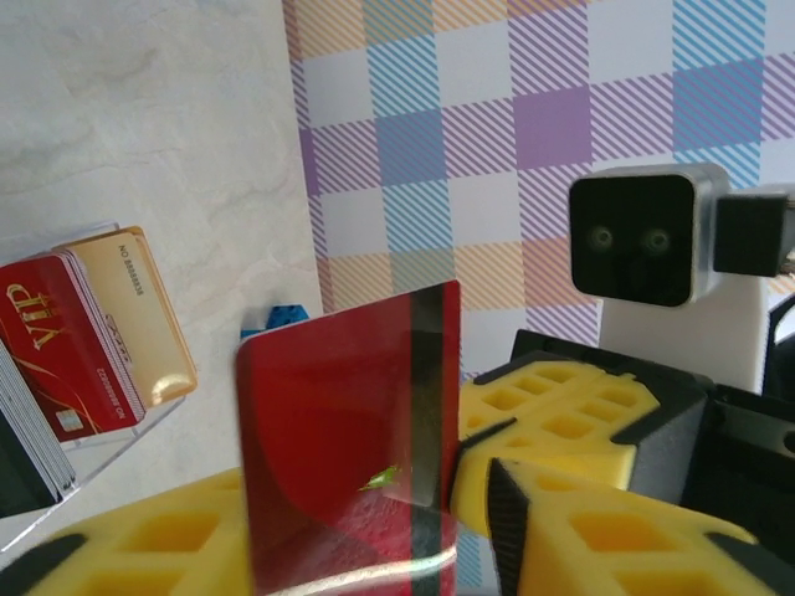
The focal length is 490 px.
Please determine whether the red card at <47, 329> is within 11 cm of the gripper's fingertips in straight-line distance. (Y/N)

N

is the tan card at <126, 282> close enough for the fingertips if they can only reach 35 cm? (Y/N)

Y

